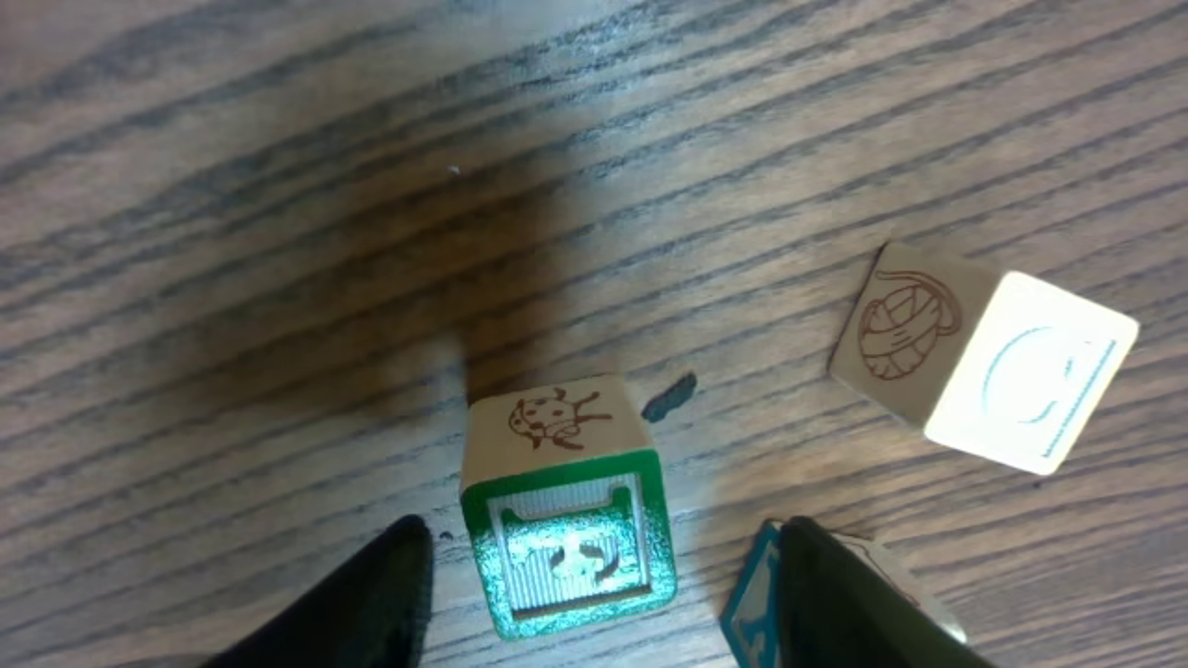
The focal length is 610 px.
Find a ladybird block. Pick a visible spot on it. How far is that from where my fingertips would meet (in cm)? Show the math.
Where the fingertips would meet: pixel (589, 548), depth ≈ 9.5 cm
Ladybird block: pixel (975, 349), depth ≈ 9.2 cm
Ahead = object depth - fingertip depth = 9.2 - 9.5 = -0.3 cm
Right of the fingertips ≈ 5.9 cm
Down from the fingertips ≈ -3.1 cm
Distance = √(ahead² + right² + down²) = √((-0.3)² + 5.9² + (-3.1)²) = 6.7 cm
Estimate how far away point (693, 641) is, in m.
0.139
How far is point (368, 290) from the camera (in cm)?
10.4
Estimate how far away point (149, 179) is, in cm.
9.3
